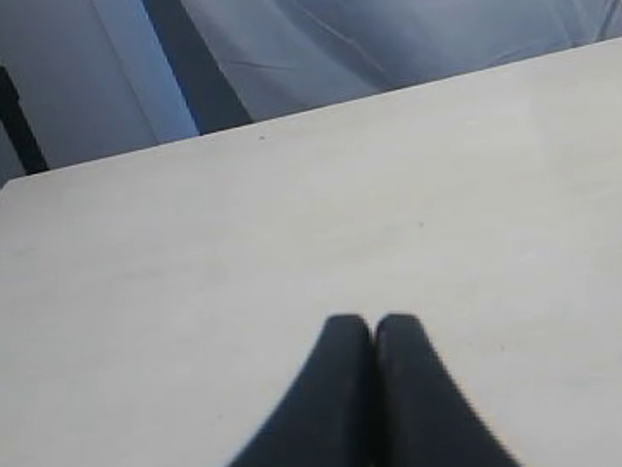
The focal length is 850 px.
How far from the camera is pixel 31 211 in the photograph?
713mm

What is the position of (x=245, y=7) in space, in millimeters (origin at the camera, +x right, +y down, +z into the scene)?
(-74, -255, 945)

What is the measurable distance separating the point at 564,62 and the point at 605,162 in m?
0.16

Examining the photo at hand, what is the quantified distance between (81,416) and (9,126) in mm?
483

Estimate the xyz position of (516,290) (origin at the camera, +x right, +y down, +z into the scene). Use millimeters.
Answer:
(106, 29, 438)

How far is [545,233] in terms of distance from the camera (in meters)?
0.47

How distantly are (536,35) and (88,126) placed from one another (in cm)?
64.6

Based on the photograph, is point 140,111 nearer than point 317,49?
No

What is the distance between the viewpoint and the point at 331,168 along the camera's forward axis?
61.5cm

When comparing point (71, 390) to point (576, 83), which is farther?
point (576, 83)

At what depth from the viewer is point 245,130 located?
2.365 feet

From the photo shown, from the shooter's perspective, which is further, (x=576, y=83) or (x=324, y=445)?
(x=576, y=83)

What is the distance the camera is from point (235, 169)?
663 mm

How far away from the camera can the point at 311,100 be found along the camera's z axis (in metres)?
1.01

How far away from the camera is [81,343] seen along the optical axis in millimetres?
526

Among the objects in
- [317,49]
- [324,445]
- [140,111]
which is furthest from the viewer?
[140,111]

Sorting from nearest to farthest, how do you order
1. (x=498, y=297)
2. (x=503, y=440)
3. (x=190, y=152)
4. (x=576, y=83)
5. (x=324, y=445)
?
(x=324, y=445) < (x=503, y=440) < (x=498, y=297) < (x=576, y=83) < (x=190, y=152)

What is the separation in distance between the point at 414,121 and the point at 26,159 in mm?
446

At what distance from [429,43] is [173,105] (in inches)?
16.96

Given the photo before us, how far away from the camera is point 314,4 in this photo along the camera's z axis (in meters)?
0.90

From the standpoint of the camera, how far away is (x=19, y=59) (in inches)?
44.46

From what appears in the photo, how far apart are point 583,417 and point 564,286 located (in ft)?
0.28

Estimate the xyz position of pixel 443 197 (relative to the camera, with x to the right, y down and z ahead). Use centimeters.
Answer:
(8.4, -2.3, 53.4)
